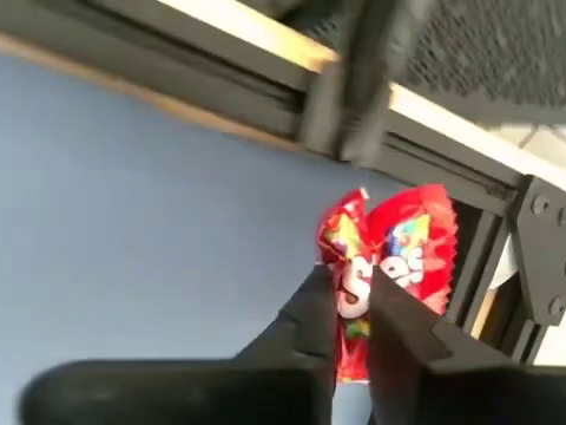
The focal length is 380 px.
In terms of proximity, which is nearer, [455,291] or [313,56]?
[313,56]

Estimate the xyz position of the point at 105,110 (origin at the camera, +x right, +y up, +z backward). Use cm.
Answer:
(-4.9, 2.8, -11.0)

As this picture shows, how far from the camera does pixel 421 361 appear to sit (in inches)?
2.45

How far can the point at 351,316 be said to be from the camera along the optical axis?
0.309ft

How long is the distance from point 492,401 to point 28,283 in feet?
0.393

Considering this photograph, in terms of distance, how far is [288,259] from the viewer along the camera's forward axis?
0.140 metres

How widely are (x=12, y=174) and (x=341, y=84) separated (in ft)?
0.301

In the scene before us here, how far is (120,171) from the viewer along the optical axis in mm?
115

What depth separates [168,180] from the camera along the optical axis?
0.120 meters

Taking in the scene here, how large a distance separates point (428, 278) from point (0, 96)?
0.123 metres

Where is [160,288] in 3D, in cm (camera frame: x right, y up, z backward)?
(-3.9, -2.5, -12.7)

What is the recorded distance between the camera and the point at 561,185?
17.0cm

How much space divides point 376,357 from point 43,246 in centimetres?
9.6

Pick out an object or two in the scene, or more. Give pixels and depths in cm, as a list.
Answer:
- red wrapped candy (348, 293): 9.5 cm

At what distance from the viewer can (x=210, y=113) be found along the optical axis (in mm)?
107

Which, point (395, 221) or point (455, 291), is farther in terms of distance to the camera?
point (455, 291)

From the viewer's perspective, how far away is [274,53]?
0.106 metres

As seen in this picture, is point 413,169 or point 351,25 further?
point 413,169
